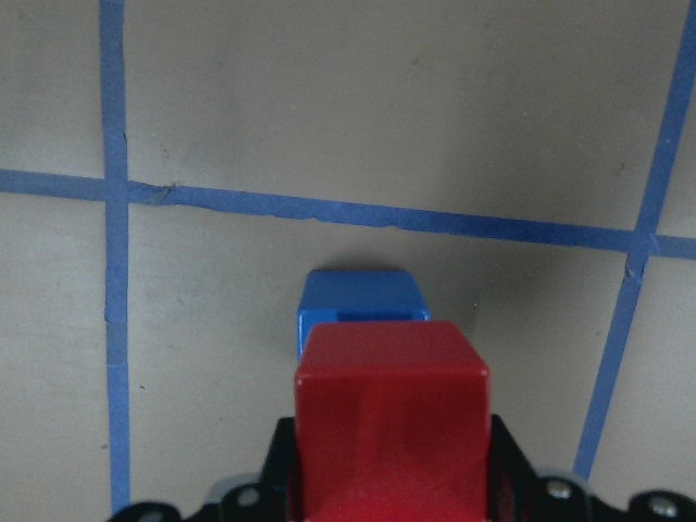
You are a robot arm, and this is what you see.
viewer distance to the spot at [299, 71] (inches) ... 8.2
the spot at [333, 122] z-depth (inches) ... 8.4
spatial distance the spot at [299, 71] to the spot at [666, 377] (inches) ... 8.9
range to the spot at [544, 75] (inches) ... 8.3
larger camera distance the spot at [669, 476] or the spot at [249, 491] ... spot at [669, 476]
the spot at [666, 377] depth estimate (inches) ... 9.7
